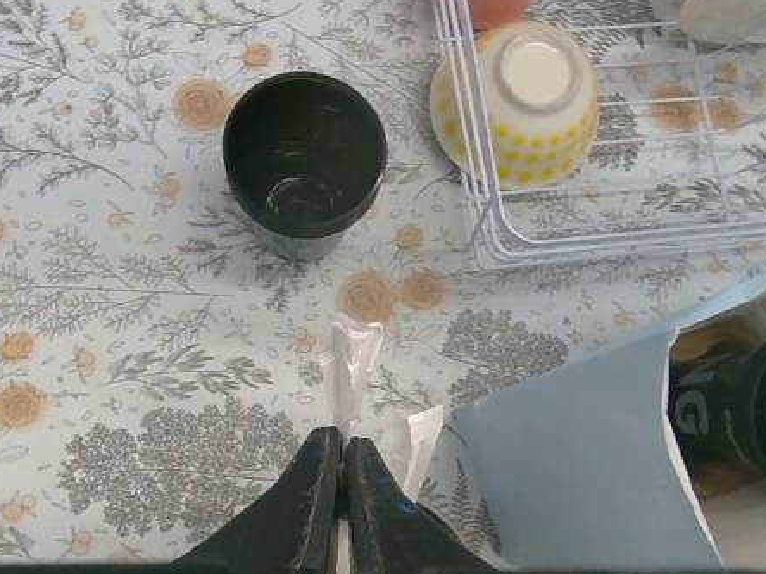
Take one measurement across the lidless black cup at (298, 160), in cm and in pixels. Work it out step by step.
Real span ≈ 9.1 cm
Endpoints: (250, 216), (357, 92)
Apparent span = √((357 - 250)² + (216 - 92)²) = 164 px
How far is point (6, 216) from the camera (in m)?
0.45
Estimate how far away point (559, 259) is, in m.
0.48
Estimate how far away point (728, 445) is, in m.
0.39
